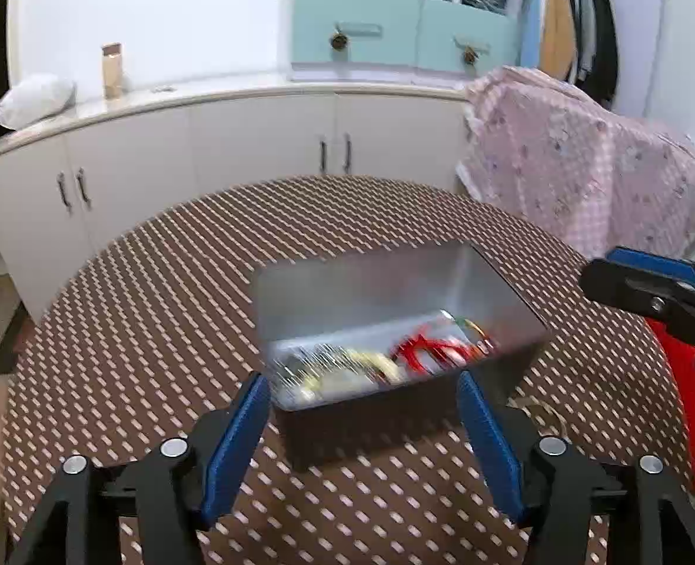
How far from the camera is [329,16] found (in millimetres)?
783

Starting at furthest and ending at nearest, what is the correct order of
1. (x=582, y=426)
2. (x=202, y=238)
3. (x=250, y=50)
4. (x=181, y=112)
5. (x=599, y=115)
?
(x=250, y=50)
(x=181, y=112)
(x=599, y=115)
(x=202, y=238)
(x=582, y=426)

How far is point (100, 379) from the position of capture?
0.203 meters

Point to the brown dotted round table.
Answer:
(183, 286)

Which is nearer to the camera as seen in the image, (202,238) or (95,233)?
(202,238)

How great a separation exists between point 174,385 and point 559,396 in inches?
10.09

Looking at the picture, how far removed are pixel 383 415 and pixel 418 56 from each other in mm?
1071

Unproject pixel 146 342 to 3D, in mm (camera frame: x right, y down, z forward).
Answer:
(-146, 43, 233)

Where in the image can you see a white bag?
[33,99]

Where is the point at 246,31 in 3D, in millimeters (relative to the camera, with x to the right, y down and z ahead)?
(-366, -884, 1027)

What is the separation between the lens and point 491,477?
7.6 cm

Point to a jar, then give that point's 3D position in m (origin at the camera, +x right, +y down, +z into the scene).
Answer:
(113,70), at (-0.787, -0.698, 0.867)

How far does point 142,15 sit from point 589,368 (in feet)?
4.935

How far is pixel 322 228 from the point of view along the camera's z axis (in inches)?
14.55

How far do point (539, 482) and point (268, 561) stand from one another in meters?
0.136

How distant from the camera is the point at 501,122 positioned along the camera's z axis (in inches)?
36.20

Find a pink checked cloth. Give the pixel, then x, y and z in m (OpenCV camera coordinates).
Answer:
[584, 167], at (0.535, -0.264, 0.670)

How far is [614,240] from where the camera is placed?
753 mm

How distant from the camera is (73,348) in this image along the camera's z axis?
220mm

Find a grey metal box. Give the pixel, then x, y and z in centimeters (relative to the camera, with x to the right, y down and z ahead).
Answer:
[391, 278], at (2.8, -0.3, 23.0)

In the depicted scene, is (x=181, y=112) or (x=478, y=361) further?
(x=181, y=112)

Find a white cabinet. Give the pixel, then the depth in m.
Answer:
(243, 139), 0.859 m

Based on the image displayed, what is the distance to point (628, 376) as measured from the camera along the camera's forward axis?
0.221 m
